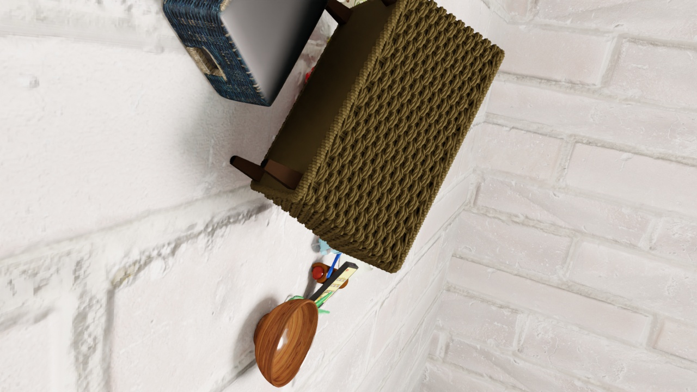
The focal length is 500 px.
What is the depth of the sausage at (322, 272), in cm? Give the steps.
Edges: (310, 269), (347, 283)
Actual size across the view ~ 8.3 cm
Apparent size = sqrt((347 - 310)**2 + (283 - 269)**2) = 40 px
Depth = focal length * actual size / apparent size = 500 * 8.3 / 40 = 103.8 cm
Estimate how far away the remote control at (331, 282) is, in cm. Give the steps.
Edges: (354, 263), (315, 304)
Actual size across the view ~ 11.2 cm
Apparent size = sqrt((354 - 315)**2 + (304 - 263)**2) = 57 px
Depth = focal length * actual size / apparent size = 500 * 11.2 / 57 = 98.2 cm
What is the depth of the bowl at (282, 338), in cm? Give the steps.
Edges: (309, 299), (269, 383)
Actual size across the view ~ 15.5 cm
Apparent size = sqrt((309 - 269)**2 + (383 - 299)**2) = 93 px
Depth = focal length * actual size / apparent size = 500 * 15.5 / 93 = 83.3 cm
